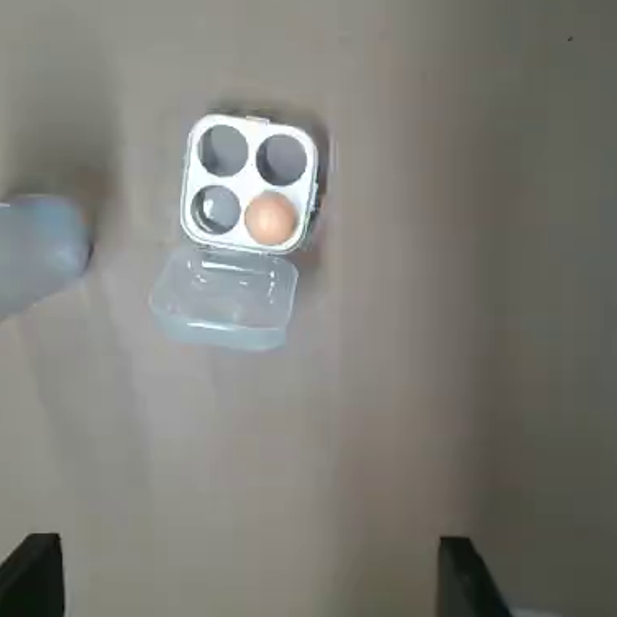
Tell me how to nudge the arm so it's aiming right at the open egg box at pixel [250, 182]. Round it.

Left by 3cm and up by 13cm.

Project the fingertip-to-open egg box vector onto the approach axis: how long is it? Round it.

37cm.

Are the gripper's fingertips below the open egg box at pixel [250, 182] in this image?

Yes.

